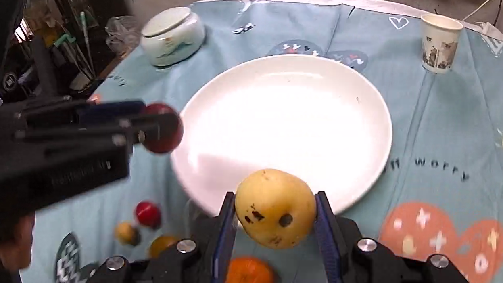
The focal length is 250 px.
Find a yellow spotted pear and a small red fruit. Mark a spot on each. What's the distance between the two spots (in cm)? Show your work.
Yellow spotted pear: at (275, 212), depth ≈ 9.2 cm
Small red fruit: at (148, 212), depth ≈ 23.5 cm
Gap across the image ≈ 15.0 cm
Depth gap = 23.5 − 9.2 = 14.3 cm
Distance = √(gap across the image² + depth gap²) = √(15.0² + 14.3²) = 20.7 cm
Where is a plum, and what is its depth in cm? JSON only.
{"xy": [168, 143], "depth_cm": 17.2}
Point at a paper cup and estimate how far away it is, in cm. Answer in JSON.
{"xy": [439, 43], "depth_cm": 29.0}
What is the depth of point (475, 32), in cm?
36.9
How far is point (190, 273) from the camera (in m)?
0.067
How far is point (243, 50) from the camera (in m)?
0.421
